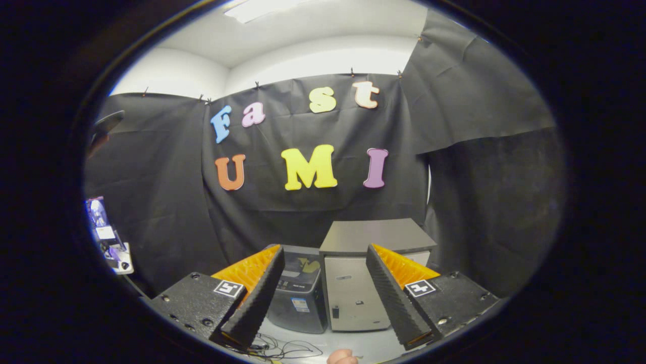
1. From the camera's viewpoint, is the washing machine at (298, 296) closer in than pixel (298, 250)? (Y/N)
Y.
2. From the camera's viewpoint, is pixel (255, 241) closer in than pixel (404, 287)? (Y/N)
N.
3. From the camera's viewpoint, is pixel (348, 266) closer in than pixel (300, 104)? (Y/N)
Y.
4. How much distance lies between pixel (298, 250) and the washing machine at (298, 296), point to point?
33 cm.
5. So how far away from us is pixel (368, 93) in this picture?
83 cm.
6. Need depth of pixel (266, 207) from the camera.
93 cm.
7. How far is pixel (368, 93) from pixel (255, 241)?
130 cm.
